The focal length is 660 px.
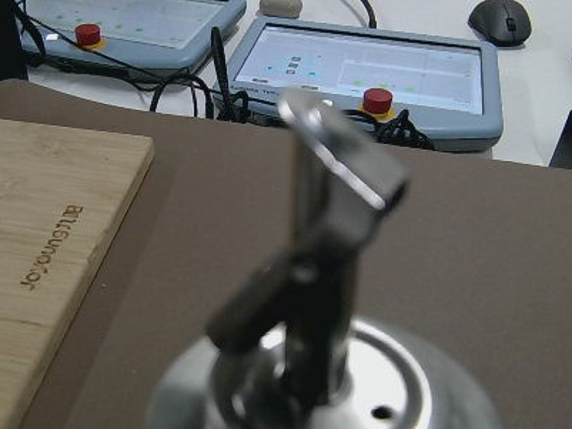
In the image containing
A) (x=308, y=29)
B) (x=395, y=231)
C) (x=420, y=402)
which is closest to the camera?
(x=420, y=402)

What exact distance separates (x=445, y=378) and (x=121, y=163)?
29.1 cm

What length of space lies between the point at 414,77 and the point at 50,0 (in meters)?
0.482

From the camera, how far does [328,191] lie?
143 mm

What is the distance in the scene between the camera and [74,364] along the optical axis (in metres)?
0.314

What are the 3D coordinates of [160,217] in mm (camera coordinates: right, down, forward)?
(-78, 2, 406)

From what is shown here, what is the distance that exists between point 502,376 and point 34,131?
0.328 meters

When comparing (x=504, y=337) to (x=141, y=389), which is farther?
(x=504, y=337)

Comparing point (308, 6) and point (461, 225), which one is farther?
point (308, 6)

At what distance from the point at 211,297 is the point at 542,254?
20.0cm

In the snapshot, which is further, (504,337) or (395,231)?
(395,231)

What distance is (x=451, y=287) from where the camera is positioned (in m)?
0.378

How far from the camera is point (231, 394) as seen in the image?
0.167 meters

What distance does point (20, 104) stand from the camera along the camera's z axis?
0.484m

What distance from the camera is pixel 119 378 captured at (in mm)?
311

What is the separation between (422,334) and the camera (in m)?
0.350

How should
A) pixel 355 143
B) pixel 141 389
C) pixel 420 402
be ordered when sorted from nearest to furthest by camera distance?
1. pixel 355 143
2. pixel 420 402
3. pixel 141 389

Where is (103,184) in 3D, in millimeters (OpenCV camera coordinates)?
(-113, -19, 401)

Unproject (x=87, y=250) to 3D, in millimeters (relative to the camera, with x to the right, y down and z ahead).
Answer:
(-108, 20, 354)

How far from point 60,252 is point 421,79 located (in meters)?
0.498

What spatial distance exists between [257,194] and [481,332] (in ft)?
0.530

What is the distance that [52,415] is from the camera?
292 millimetres

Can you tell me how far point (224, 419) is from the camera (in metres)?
0.162
